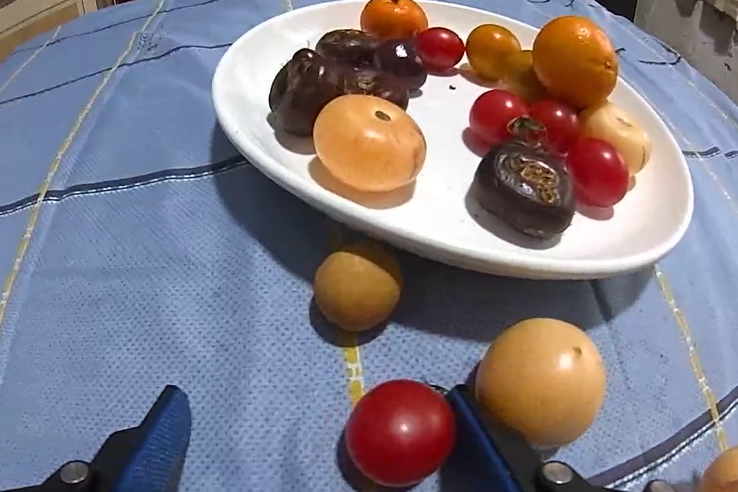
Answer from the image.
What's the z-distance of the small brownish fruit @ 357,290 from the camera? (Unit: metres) 0.12 metres
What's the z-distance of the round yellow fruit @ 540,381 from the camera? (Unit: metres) 0.09 metres
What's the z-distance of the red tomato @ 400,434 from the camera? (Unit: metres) 0.09 metres
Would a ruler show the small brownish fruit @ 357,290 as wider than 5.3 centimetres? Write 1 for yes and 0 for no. 0
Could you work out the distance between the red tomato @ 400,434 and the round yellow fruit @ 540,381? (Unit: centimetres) 4 centimetres
